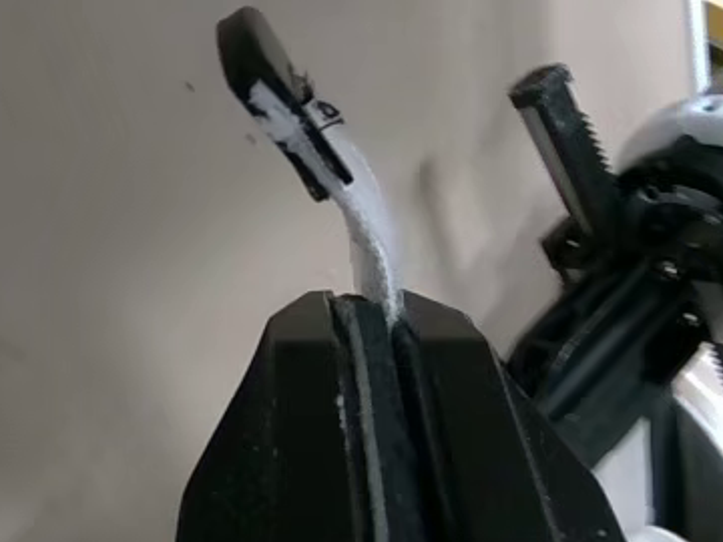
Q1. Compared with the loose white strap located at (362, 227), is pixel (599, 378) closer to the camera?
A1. No.

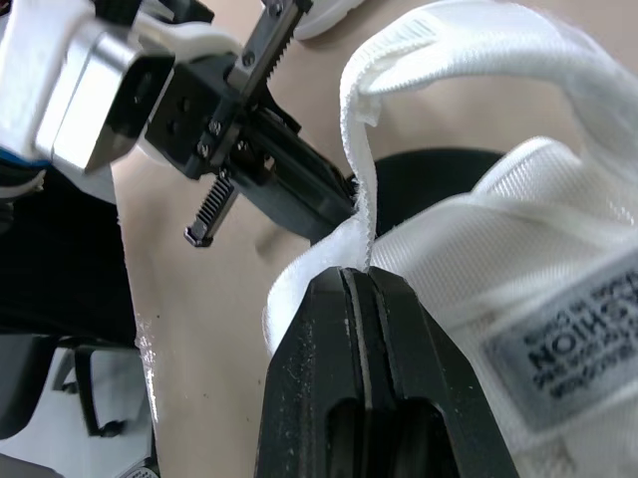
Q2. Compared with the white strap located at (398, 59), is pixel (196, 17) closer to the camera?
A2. No.

